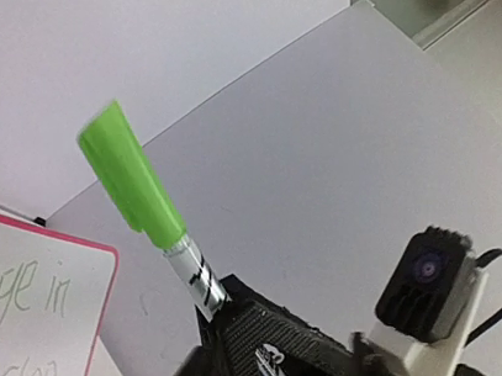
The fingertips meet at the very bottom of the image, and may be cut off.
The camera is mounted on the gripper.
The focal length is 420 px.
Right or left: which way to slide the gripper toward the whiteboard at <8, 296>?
left
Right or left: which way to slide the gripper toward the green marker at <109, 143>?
left
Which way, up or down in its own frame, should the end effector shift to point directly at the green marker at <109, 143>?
up
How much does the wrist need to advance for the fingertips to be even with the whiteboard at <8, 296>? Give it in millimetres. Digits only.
117
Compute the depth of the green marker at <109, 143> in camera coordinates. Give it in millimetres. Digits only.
98
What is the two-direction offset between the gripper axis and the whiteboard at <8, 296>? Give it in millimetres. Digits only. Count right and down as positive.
[-211, 122]
